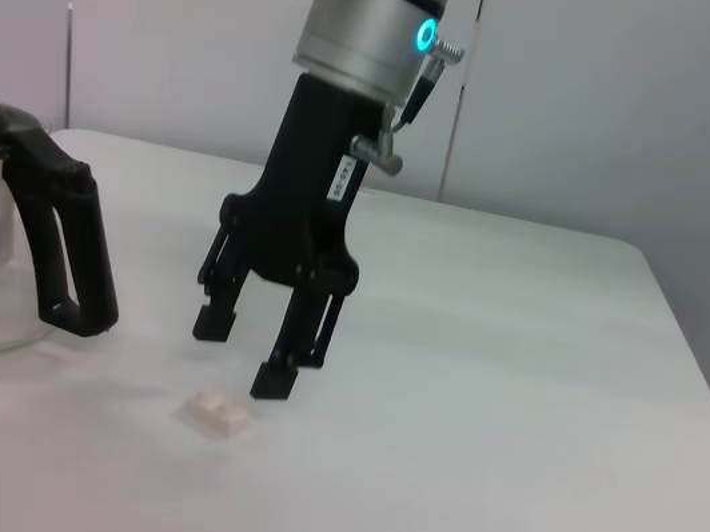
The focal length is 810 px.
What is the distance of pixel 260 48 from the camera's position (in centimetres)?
80.2

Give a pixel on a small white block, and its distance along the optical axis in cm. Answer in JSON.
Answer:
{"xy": [216, 411], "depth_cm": 42.9}

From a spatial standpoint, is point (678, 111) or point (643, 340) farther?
point (678, 111)

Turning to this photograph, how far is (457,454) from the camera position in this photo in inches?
16.90

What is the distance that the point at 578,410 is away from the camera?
1.616ft

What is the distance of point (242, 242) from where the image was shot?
383 mm

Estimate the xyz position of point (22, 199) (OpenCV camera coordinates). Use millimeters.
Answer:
(-168, -34, 417)

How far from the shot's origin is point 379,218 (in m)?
0.740

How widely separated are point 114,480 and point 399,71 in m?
0.222

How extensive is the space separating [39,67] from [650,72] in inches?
23.30

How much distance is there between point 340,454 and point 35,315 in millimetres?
203

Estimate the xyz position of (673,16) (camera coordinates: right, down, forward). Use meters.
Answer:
(0.292, -0.229, 0.746)

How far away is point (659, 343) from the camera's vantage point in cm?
60.0

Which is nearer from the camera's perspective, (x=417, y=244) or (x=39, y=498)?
(x=39, y=498)

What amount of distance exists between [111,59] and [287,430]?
1.753ft

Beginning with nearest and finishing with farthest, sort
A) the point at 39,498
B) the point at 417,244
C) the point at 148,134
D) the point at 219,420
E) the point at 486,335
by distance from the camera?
the point at 39,498 < the point at 219,420 < the point at 486,335 < the point at 417,244 < the point at 148,134

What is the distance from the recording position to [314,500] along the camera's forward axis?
1.238 feet

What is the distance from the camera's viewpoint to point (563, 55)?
77.2cm
